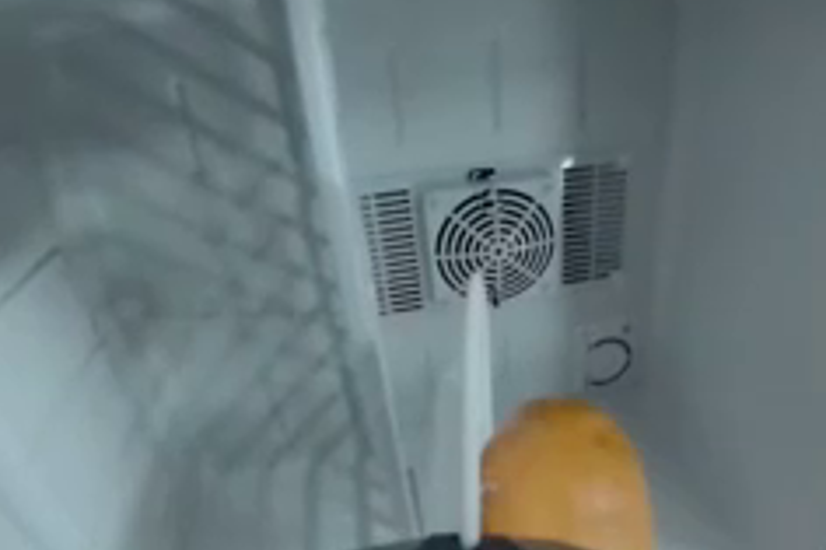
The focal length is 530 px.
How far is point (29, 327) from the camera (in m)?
0.209
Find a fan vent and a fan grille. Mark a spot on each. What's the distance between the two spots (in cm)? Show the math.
Fan vent: at (596, 190), depth ≈ 34.2 cm
Fan grille: at (495, 232), depth ≈ 33.1 cm
Difference across the image ≈ 7.4 cm
Depth difference = 34.2 - 33.1 = 1.1 cm
Total distance = sqrt(difference across the image^2 + depth difference^2) = sqrt(7.4^2 + 1.1^2) = 7.5 cm
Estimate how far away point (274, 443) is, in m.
0.377
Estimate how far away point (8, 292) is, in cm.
19.7
